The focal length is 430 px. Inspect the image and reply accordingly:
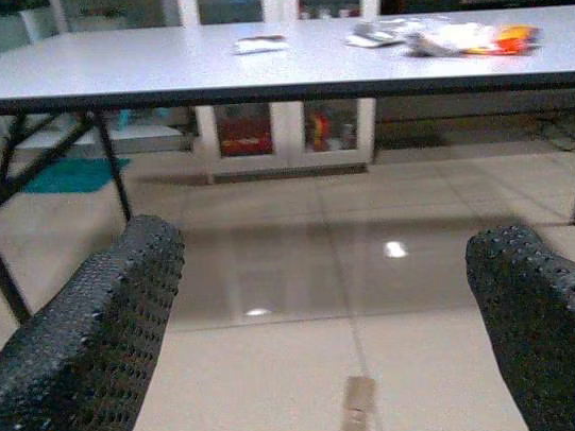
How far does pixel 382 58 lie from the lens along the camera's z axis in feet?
2.320

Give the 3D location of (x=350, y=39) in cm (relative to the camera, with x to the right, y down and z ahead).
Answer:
(12.4, -34.8, 83.1)

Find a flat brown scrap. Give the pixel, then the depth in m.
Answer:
[353, 408], 0.955 m

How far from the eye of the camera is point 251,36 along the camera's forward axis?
954 mm

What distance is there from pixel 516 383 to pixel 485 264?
2.4 cm

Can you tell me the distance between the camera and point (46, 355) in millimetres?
59

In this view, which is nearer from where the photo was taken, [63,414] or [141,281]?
[63,414]

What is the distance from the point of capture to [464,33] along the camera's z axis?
697 mm

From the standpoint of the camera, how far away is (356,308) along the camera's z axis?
121.1 centimetres

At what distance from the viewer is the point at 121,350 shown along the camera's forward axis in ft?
0.232

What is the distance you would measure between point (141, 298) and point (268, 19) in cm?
166.6

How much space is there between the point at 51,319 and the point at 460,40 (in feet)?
2.551

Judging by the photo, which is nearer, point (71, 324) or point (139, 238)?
point (71, 324)

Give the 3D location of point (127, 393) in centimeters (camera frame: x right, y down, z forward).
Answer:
(-2.7, 3.0, 7.3)

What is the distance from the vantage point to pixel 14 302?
0.917 metres

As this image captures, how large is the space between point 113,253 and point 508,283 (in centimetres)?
7.6

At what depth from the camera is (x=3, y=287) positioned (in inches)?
35.32

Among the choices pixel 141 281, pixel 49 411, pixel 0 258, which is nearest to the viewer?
pixel 49 411
